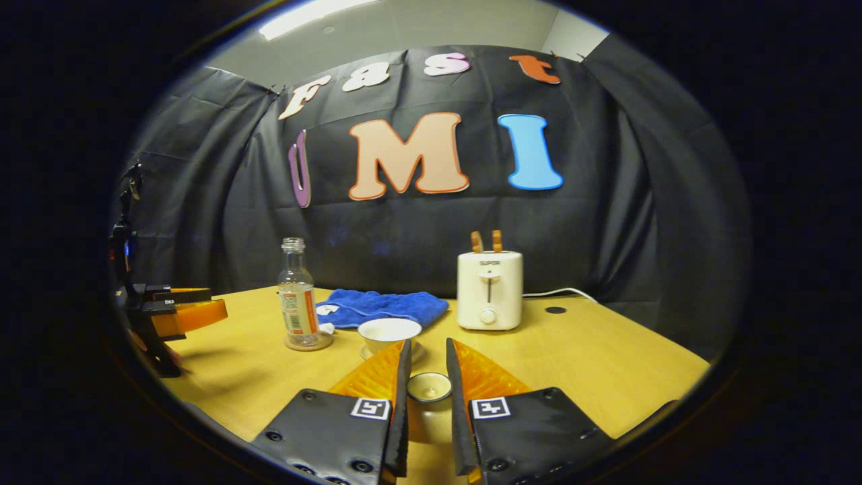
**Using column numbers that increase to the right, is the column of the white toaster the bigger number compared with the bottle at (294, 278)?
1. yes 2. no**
1

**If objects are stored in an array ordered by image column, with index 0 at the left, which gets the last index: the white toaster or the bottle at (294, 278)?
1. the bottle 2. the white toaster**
2

